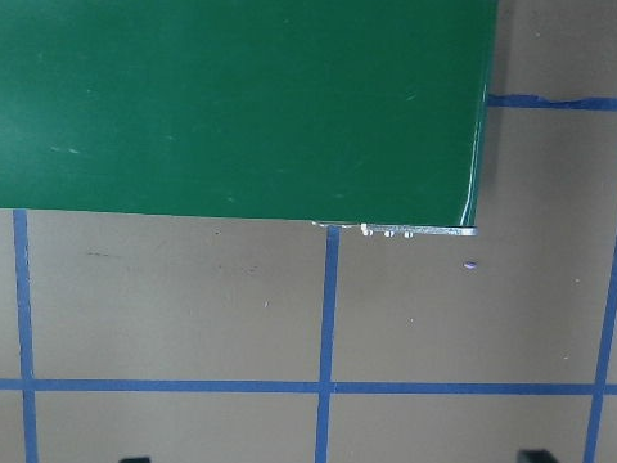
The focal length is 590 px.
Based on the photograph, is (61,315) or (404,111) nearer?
(404,111)

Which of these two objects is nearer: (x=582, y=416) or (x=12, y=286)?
(x=12, y=286)

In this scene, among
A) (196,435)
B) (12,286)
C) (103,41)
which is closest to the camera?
(103,41)

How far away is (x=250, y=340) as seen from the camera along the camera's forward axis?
48.7cm

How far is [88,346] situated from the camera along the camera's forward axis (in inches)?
18.78

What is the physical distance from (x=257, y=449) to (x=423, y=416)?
0.478ft

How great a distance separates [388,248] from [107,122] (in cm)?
23.5

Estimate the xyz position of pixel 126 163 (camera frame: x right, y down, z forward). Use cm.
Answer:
(-11.9, -4.4, 38.6)

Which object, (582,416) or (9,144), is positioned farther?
(582,416)

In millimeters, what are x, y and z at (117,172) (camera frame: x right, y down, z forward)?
(-125, -38, 386)

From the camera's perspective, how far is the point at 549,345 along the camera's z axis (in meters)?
0.511

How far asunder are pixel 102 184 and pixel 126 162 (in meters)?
0.022

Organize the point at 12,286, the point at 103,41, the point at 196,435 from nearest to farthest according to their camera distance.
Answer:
the point at 103,41, the point at 12,286, the point at 196,435

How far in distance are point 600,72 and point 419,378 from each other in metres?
0.284

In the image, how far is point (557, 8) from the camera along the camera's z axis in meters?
0.461

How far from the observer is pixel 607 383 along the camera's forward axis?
522mm

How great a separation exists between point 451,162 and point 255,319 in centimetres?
20.0

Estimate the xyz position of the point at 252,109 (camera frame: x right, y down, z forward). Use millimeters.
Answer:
(-36, -79, 387)

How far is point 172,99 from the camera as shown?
1.252 ft

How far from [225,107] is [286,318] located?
186 millimetres

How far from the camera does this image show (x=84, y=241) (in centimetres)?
46.1

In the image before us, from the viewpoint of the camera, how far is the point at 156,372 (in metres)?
0.486

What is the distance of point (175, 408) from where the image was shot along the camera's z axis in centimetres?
49.3
